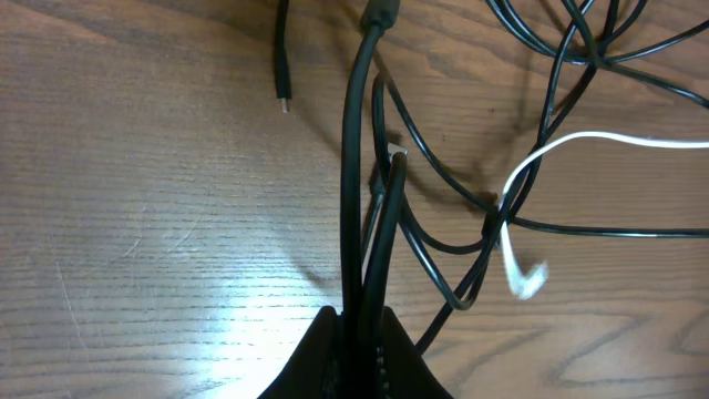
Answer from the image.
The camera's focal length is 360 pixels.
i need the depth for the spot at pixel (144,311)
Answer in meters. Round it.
0.20 meters
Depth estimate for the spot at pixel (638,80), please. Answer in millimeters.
262 millimeters
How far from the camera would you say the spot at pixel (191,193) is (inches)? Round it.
8 inches
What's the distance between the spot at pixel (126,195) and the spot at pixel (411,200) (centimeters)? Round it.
16 centimeters
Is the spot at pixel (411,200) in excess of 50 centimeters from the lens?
no
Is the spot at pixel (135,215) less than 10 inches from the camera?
yes
